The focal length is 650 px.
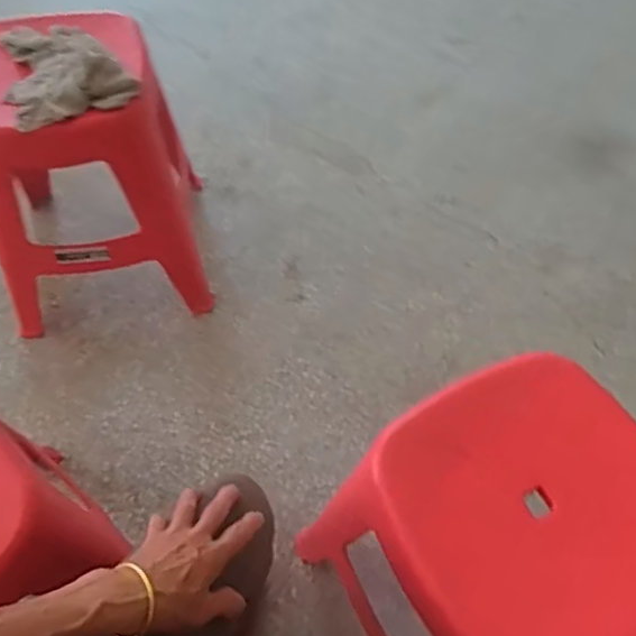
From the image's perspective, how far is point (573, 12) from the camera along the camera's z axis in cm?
218.7

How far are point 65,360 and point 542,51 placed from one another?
1766 mm

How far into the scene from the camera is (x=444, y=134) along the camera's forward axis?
1763 mm

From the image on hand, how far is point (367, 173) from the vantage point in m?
1.594

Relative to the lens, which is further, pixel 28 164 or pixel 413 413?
pixel 28 164

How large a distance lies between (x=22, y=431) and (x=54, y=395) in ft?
0.275

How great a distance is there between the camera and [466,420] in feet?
2.382

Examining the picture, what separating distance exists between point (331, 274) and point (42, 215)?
717 millimetres

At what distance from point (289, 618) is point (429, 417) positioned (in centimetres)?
52.5

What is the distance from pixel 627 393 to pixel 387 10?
4.841ft

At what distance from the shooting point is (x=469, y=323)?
4.467 ft

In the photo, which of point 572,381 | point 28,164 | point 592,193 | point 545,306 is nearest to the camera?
point 572,381

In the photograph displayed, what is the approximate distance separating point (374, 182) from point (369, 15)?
2.730ft

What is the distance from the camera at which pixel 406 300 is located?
1.357m

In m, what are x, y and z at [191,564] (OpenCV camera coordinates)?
(-0.108, 0.210, 0.571)

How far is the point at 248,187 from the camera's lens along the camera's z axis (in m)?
1.494

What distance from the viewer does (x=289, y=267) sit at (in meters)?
1.431

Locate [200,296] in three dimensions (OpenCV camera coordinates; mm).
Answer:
(-240, -44, 1331)

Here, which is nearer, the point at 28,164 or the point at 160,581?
the point at 160,581

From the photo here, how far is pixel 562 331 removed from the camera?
1357 mm

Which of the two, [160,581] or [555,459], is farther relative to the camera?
[555,459]

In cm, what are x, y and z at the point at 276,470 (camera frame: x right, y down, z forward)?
(-7.4, 27.2, 118.9)

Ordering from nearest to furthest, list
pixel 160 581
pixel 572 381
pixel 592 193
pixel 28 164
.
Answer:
pixel 160 581 → pixel 572 381 → pixel 28 164 → pixel 592 193
